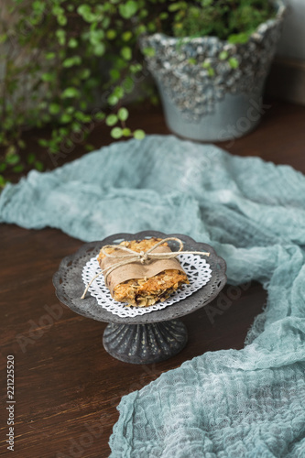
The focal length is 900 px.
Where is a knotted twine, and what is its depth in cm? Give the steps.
Position in the image: (138, 257)
Endpoints: (86, 286), (209, 253)
Apparent size = sqrt((209 - 86)^2 + (286 - 253)^2) = 127 px
Physical size: about 11.8 cm
Depth = focal length * physical size / apparent size = 900 * 11.8 / 127 = 83.6 cm
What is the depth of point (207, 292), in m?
0.817
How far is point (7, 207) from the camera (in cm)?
110.8
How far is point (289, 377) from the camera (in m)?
0.806
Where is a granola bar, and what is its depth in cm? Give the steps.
Position in the image: (147, 284)
Endpoints: (98, 259), (174, 291)
Apparent size = sqrt((174 - 98)^2 + (291 - 259)^2) = 82 px
Physical size: about 7.4 cm
Depth = focal length * physical size / apparent size = 900 * 7.4 / 82 = 81.2 cm
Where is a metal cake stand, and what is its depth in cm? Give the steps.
Position in the image: (147, 326)
Endpoints: (57, 293), (211, 300)
Apparent size = sqrt((211 - 57)^2 + (300 - 293)^2) = 154 px
Physical size: about 14.4 cm
Depth = focal length * physical size / apparent size = 900 * 14.4 / 154 = 84.2 cm
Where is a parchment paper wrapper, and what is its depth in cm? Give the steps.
Position in the image: (137, 267)
Endpoints: (102, 268), (178, 260)
Apparent size = sqrt((178 - 102)^2 + (268 - 260)^2) = 76 px
Physical size: about 7.0 cm
Depth = focal length * physical size / apparent size = 900 * 7.0 / 76 = 82.9 cm
